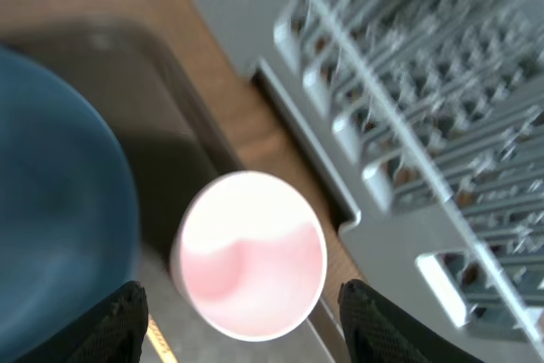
Q: The brown serving tray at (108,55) is on the left or the right of the end effector?
A: Left, judging by the image.
Q: Based on the wrist camera image, which vertical direction must the end effector shift to point directly at the brown serving tray?
A: Up, in the image.
Q: Guess how far the brown serving tray is from the lens.
A: It's about 9.8 inches away.
